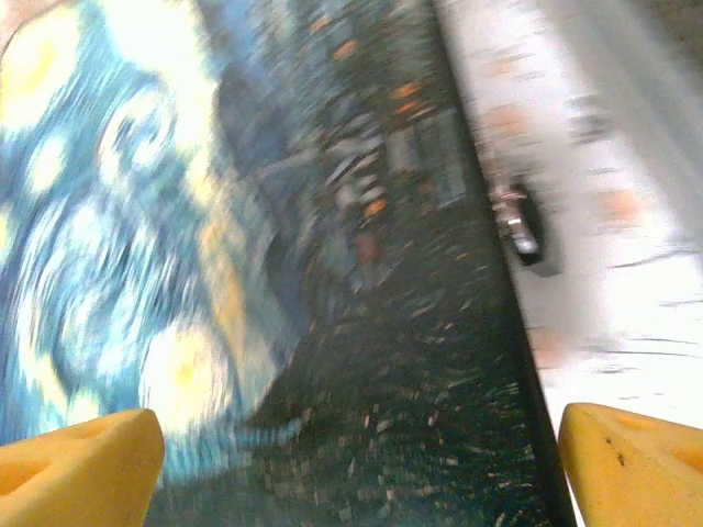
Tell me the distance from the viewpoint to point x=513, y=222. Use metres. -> It's about 0.18 metres away.
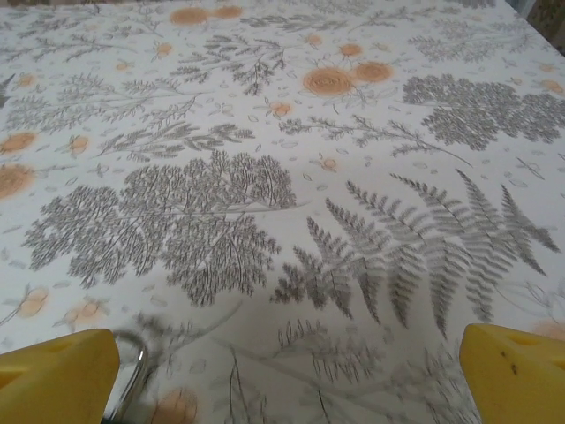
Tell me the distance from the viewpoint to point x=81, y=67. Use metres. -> It's about 0.30 metres away.
